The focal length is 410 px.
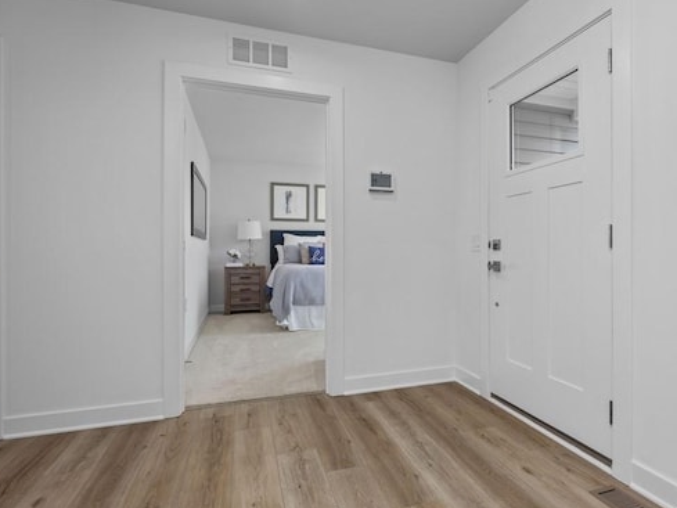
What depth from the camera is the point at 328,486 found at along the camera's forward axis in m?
1.70

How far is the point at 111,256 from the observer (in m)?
2.45

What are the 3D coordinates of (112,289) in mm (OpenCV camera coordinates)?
(-1251, 203, 2453)

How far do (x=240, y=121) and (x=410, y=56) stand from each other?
8.14 ft

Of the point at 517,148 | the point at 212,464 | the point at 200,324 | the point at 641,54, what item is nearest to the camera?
the point at 641,54

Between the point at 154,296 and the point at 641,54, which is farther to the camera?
the point at 154,296

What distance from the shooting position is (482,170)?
264 cm

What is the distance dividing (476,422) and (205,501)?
55.9 inches

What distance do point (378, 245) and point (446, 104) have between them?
1.17m

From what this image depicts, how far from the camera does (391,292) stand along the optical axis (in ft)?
9.48

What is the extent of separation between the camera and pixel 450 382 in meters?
2.94

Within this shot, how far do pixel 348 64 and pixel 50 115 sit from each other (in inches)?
68.7

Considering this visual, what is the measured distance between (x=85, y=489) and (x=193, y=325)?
2.62 m

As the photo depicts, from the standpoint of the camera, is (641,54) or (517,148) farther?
(517,148)

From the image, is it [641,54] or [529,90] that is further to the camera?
[529,90]

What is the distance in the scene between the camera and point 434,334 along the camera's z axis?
2.98 m

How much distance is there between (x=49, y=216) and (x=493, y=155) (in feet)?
8.46

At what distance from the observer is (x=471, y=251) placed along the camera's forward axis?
110 inches

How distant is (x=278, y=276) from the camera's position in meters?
5.35

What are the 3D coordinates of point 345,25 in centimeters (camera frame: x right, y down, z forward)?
(5, -142, 258)

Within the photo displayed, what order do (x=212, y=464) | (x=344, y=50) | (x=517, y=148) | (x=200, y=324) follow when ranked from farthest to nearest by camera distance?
(x=200, y=324), (x=344, y=50), (x=517, y=148), (x=212, y=464)

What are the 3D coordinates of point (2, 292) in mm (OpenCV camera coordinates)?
(-1717, 201, 2309)

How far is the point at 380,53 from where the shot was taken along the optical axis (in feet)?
9.41
